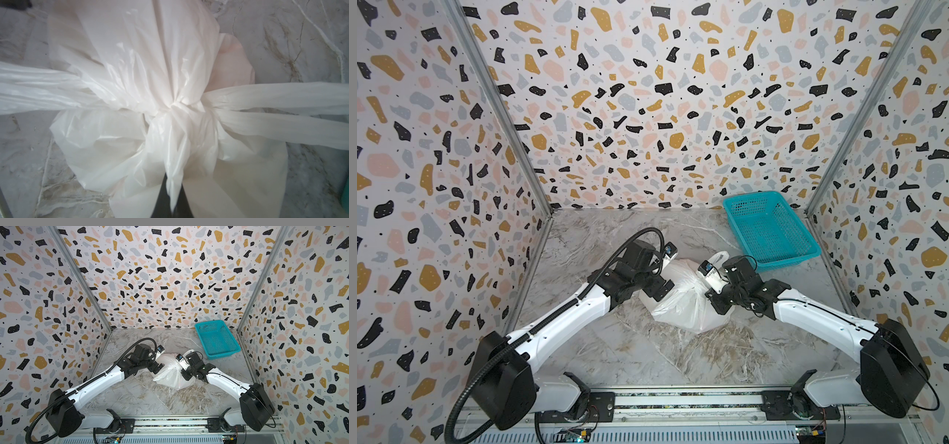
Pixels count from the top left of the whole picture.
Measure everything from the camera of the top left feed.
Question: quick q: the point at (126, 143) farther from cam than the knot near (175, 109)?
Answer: Yes

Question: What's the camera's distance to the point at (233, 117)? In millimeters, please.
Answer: About 91 millimeters.

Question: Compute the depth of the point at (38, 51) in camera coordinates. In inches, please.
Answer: 9.5 inches.

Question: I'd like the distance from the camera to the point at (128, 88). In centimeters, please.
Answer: Roughly 6.9 centimeters from the viewpoint.

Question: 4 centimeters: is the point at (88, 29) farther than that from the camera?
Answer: Yes

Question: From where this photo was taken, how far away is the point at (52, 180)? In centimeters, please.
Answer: Around 19.0 centimeters.

